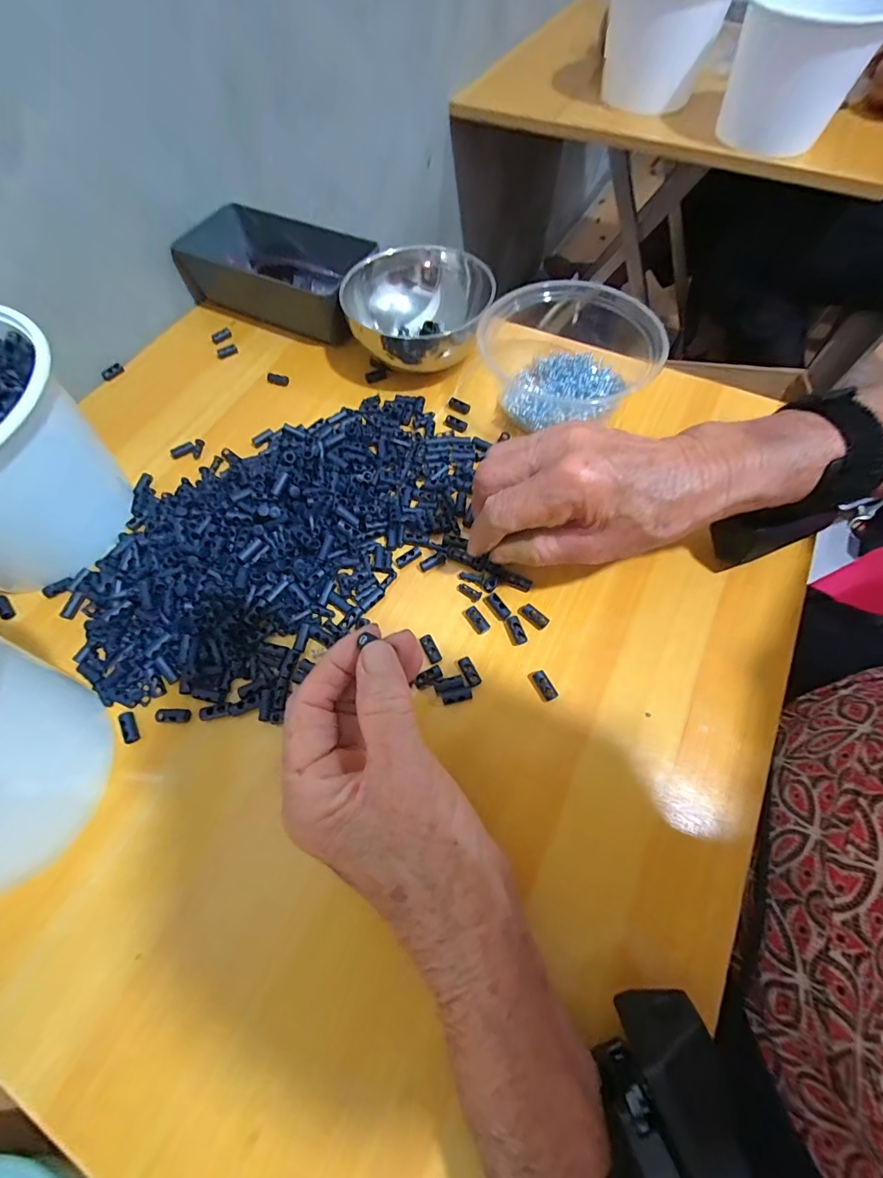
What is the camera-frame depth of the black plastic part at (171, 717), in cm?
26.5
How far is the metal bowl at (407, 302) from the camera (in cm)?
38.7
